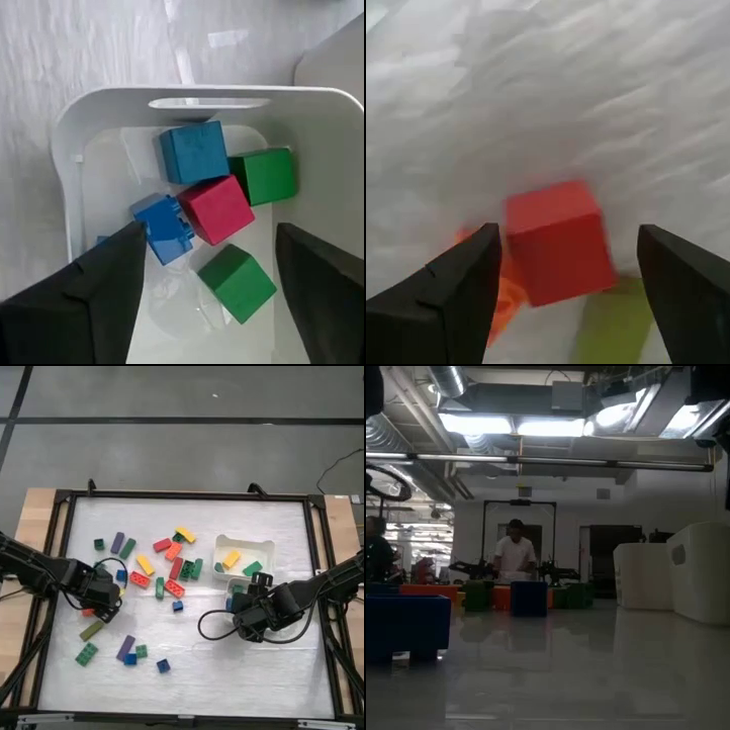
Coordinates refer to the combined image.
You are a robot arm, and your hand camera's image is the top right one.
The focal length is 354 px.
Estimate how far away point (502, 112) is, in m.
0.126
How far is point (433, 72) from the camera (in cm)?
11.9
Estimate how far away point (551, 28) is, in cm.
11.7
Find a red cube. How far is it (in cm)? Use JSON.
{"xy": [556, 243], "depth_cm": 10.9}
